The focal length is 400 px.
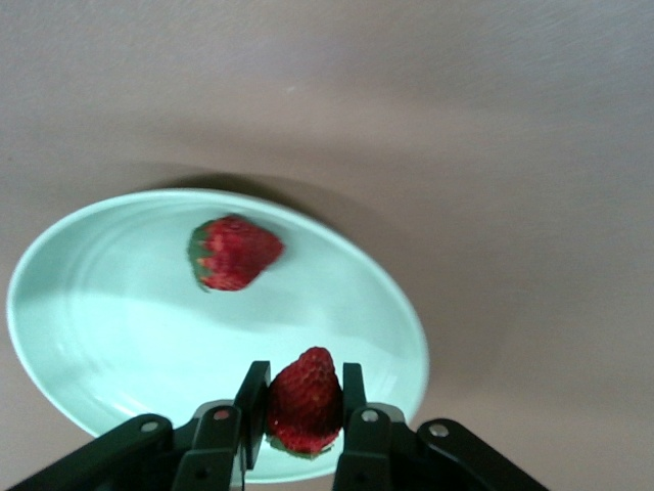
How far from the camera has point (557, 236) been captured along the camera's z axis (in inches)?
6.86

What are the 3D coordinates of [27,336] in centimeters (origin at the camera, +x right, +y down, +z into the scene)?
(-14.6, 4.1, 18.9)

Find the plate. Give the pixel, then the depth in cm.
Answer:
(113, 353), 21.6 cm

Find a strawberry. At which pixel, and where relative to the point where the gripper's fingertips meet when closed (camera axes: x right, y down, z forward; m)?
[304,402], offset (0.002, -0.011, -0.031)

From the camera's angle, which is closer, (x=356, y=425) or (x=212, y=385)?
(x=356, y=425)

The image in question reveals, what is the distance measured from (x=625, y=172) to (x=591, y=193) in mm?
14

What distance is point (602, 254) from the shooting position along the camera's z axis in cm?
17.8

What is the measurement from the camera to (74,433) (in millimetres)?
275

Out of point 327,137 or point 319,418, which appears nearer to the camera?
point 319,418

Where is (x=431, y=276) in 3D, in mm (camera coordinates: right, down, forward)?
(48, 13, 188)

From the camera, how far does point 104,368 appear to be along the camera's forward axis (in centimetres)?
21.9

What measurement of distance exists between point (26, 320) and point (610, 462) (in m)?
0.358

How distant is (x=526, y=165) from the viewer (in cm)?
15.8

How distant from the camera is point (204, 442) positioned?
4.08 inches

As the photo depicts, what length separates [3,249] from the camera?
0.629ft

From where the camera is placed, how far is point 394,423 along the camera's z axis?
123 millimetres

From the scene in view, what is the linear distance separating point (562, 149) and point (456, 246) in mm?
56

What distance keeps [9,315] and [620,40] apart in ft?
0.874

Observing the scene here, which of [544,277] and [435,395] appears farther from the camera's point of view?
[435,395]
